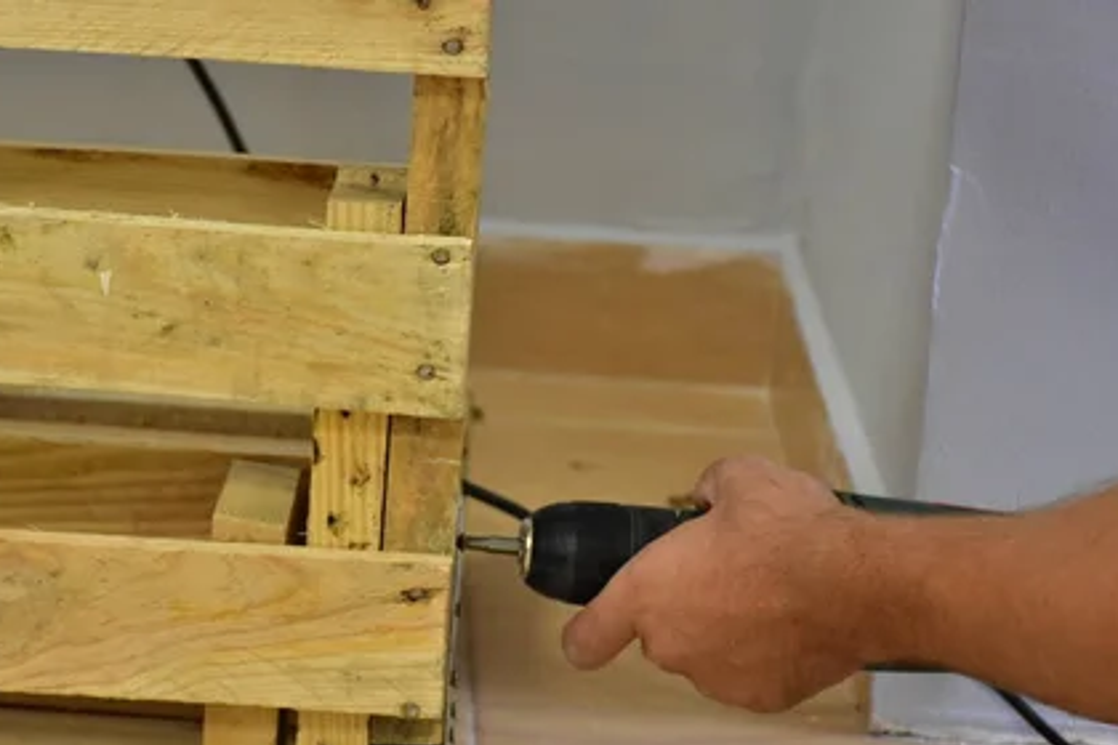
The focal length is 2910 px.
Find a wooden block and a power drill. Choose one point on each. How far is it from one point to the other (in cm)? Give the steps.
Wooden block: at (342, 528), depth: about 134.8 cm
Power drill: at (616, 541), depth: about 138.4 cm
Difference across the image: about 12.9 cm
Depth difference = 138.4 - 134.8 = 3.6 cm
Distance = sqrt(difference across the image^2 + depth difference^2) = sqrt(12.9^2 + 3.6^2) = 13.4 cm
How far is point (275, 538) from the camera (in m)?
1.358
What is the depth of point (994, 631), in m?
1.209
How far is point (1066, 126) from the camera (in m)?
1.525
